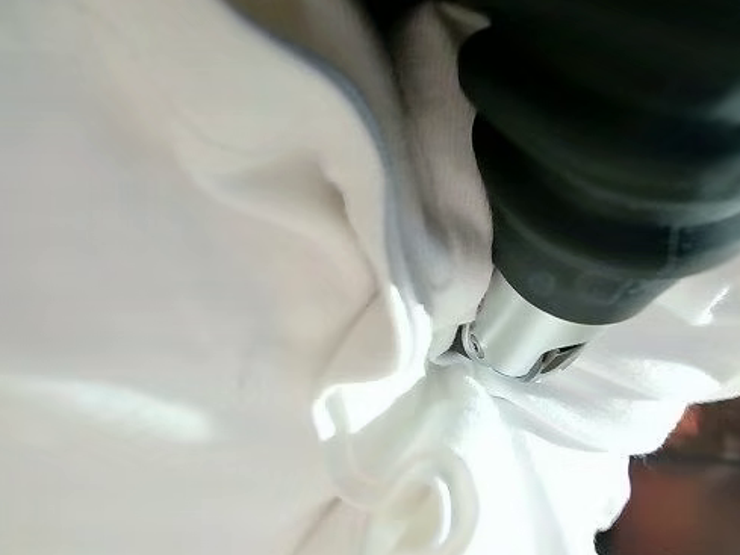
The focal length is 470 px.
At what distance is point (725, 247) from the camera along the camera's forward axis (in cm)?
5.9

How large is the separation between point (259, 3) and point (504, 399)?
0.275 feet

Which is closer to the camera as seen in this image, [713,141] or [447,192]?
[713,141]

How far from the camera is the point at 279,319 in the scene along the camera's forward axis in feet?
0.266

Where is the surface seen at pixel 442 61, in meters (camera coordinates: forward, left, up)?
(0.062, -0.010, 0.028)

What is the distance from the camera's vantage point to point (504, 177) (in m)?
0.060

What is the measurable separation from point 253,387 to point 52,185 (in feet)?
0.153

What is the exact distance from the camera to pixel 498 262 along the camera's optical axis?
6.9 cm

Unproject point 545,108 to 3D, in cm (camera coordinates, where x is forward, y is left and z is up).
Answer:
(5.0, -1.9, 1.8)

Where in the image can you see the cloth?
(111,271)

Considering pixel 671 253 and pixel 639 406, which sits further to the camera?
pixel 639 406

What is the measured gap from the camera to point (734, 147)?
46 millimetres

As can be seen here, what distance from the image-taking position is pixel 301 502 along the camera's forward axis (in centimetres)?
10.9

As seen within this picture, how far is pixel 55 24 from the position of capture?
68 mm

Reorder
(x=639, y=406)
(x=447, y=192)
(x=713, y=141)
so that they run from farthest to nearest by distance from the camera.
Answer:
(x=639, y=406) > (x=447, y=192) > (x=713, y=141)

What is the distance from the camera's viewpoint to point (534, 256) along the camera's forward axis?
63 millimetres

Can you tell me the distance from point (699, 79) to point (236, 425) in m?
0.090
